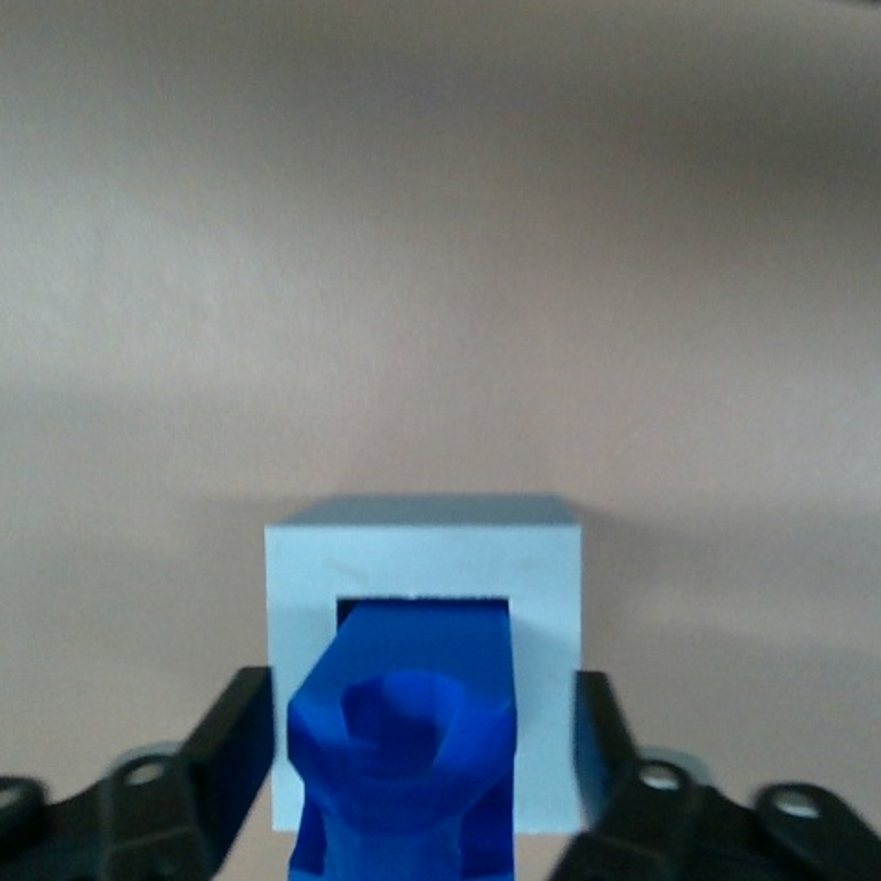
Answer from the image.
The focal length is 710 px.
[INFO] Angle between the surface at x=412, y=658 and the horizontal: 89 deg
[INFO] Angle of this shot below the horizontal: 86 deg
